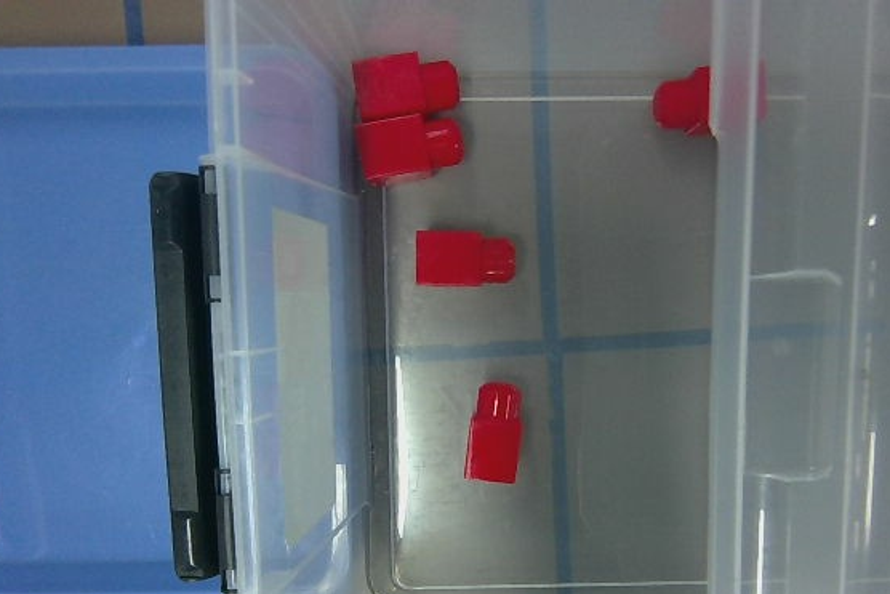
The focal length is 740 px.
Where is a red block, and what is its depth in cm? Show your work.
Location: (396, 87)
Edge pixels: (356, 91), (458, 78)
Apparent size = sqrt((458 - 356)^2 + (91 - 78)^2) = 103 px
True size: about 5.7 cm
Distance from the camera = focal length * true size / apparent size = 740 * 5.7 / 103 = 41.0 cm
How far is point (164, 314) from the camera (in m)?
0.315
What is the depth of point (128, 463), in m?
0.472
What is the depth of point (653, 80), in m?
0.448
